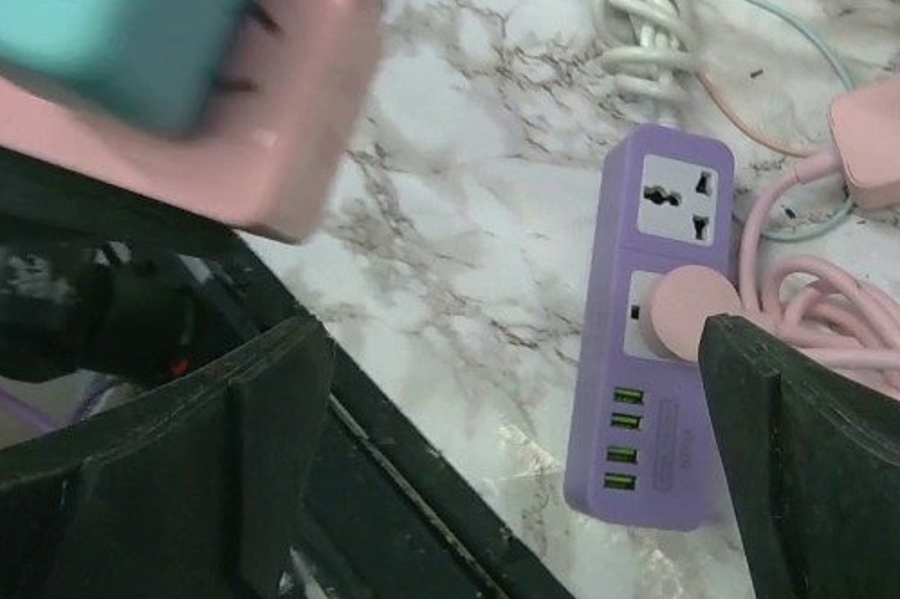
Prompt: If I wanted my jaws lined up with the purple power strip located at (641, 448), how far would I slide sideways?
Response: 1.7 inches to the right

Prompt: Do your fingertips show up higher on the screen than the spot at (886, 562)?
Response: yes

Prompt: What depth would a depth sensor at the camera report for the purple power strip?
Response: 10.4 inches

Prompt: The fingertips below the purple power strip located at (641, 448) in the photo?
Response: no

